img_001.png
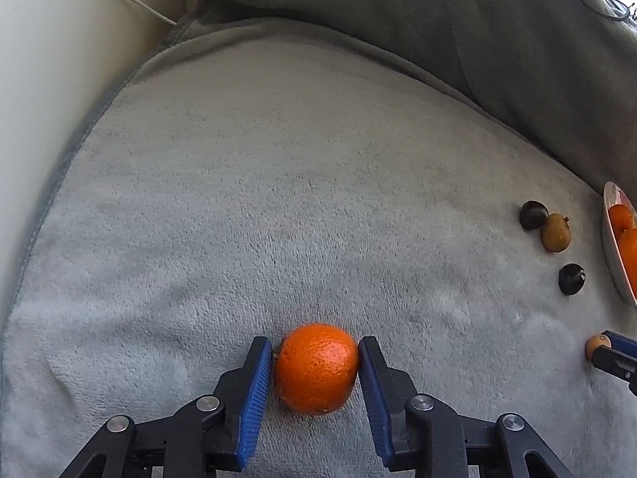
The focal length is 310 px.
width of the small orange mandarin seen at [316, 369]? 0.031 m
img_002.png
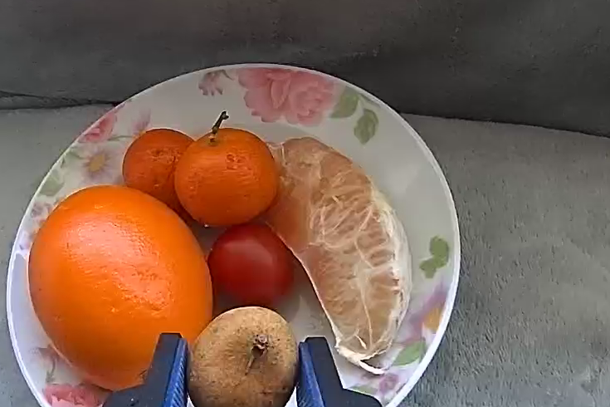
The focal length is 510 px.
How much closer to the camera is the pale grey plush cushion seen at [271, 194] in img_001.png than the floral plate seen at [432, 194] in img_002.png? 0.024 m
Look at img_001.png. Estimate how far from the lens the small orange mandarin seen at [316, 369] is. 0.103 m
